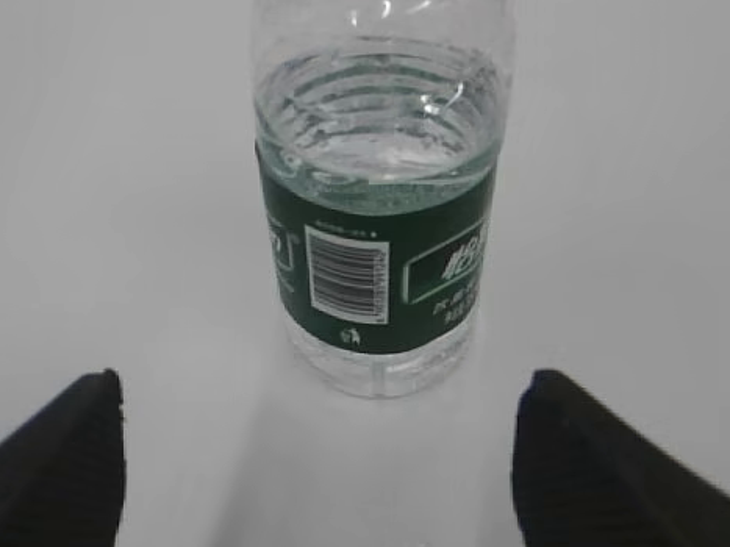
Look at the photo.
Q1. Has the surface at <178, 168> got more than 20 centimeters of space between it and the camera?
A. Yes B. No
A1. A. Yes

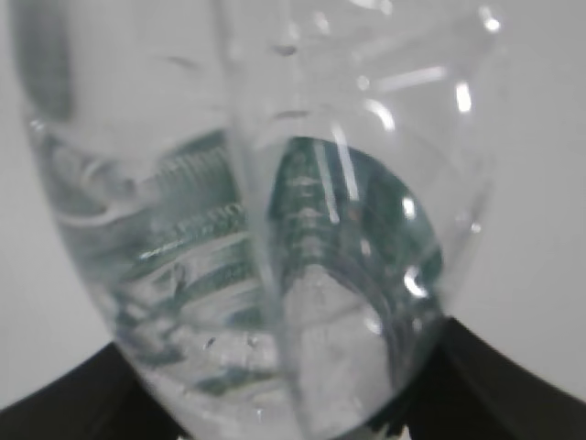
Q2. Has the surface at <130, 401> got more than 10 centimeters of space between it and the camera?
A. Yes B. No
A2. B. No

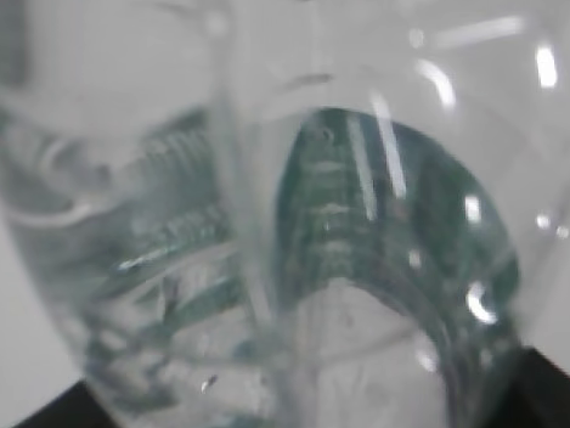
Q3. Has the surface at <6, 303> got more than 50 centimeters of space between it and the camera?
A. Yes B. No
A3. B. No

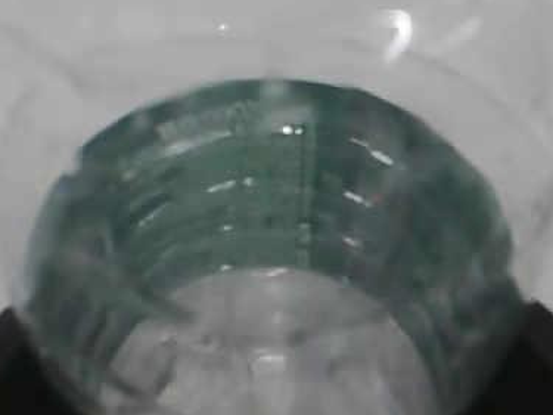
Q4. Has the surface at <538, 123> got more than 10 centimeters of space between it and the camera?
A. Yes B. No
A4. A. Yes

